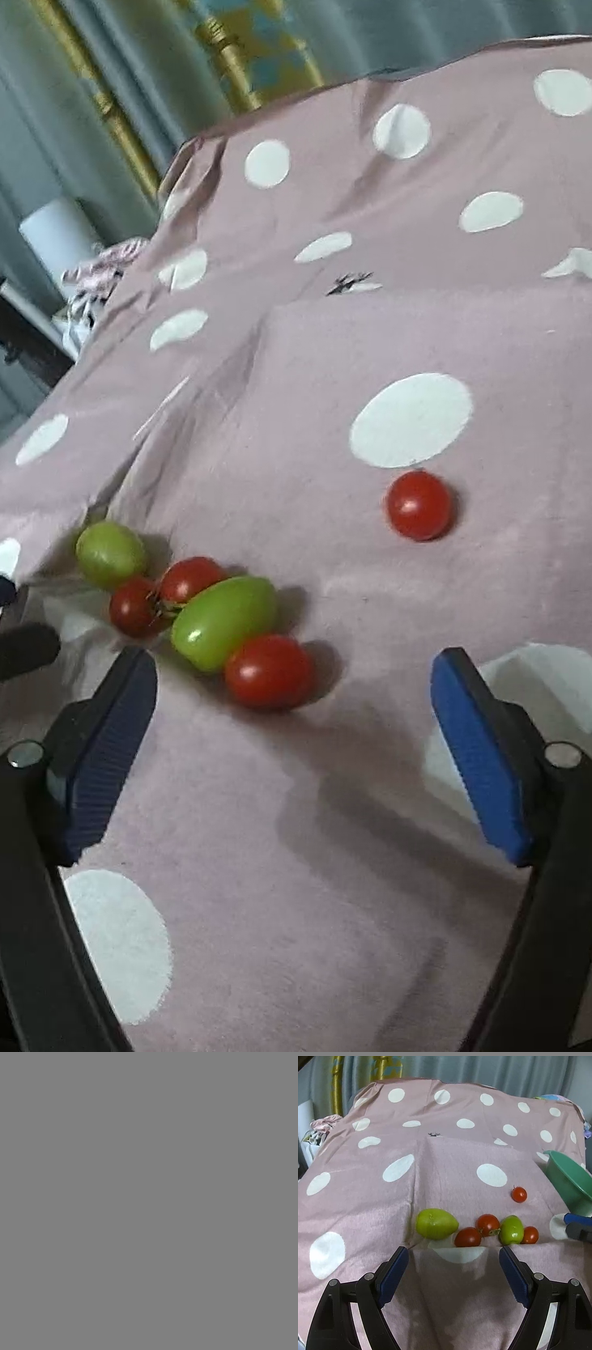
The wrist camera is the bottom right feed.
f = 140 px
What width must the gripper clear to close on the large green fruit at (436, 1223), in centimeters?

roughly 5.0 cm

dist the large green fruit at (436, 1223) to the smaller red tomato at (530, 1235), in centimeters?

roughly 12.4 cm

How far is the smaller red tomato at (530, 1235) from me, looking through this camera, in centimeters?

roughly 16.6 cm

